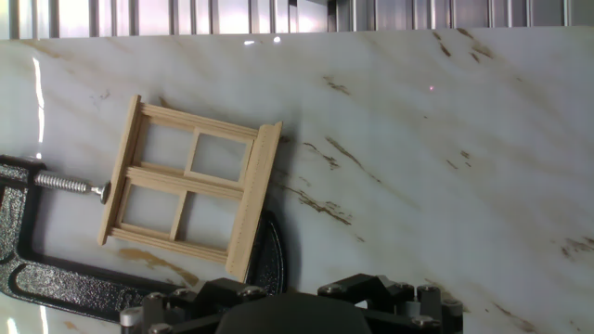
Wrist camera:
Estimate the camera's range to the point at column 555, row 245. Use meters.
0.431 m.
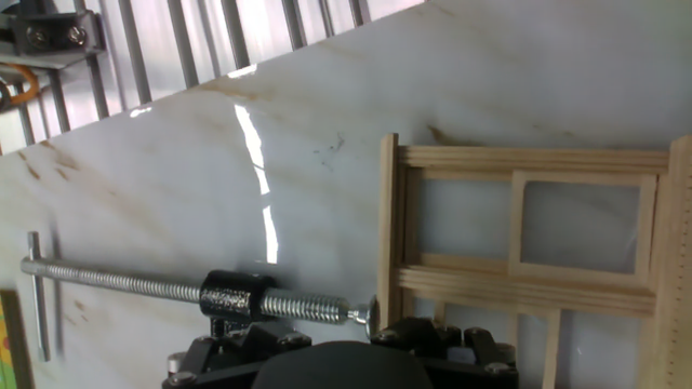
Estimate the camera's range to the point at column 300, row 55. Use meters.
0.282 m.
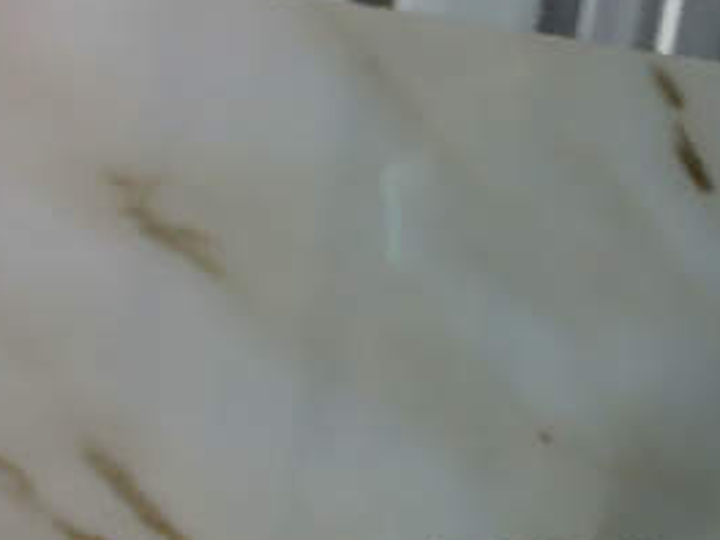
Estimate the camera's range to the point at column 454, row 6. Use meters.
0.262 m.
